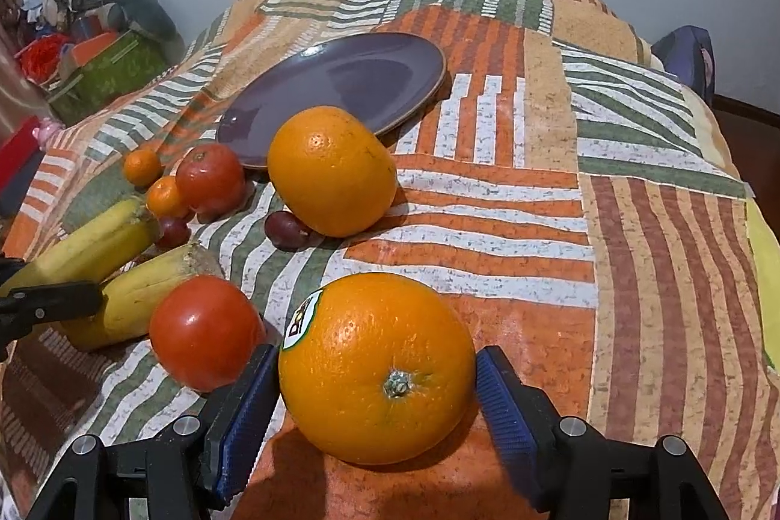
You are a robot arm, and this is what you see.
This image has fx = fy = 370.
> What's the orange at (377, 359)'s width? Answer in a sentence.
The true width of the orange at (377, 359) is 5.7 cm.
